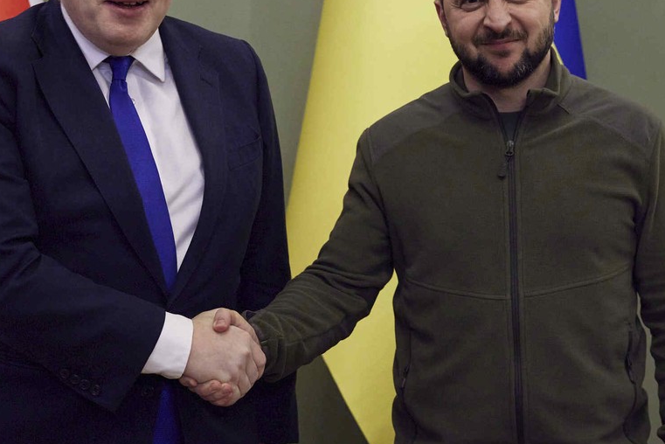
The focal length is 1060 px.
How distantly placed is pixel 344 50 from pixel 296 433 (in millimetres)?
807

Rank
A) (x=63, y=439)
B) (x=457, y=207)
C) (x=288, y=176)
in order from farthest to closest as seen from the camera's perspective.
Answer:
(x=288, y=176) → (x=457, y=207) → (x=63, y=439)

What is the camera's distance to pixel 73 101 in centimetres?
131

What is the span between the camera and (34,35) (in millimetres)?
1347

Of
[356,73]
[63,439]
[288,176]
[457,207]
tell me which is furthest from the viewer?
[288,176]

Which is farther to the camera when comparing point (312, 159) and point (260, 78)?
point (312, 159)

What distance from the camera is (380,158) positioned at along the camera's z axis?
1.59 m

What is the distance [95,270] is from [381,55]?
2.90 feet

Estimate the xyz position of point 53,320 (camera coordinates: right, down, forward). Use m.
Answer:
(-0.33, 0.12, 1.23)

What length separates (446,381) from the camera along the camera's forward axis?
1.50 metres

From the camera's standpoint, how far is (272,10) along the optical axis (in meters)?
2.62

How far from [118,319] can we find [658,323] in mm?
789

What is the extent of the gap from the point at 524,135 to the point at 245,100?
0.40 metres

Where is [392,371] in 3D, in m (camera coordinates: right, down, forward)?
(0.10, 0.25, 1.79)

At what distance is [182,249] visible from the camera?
136 cm

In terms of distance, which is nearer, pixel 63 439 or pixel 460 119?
pixel 63 439

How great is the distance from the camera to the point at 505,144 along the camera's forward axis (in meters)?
1.53

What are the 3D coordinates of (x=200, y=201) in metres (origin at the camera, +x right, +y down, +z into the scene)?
(-0.17, -0.03, 1.38)

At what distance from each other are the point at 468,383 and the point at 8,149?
0.70 m

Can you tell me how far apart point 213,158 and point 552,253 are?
492mm

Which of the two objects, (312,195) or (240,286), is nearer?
(240,286)

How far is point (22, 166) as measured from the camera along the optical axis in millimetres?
1287

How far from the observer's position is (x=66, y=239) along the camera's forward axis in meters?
1.30
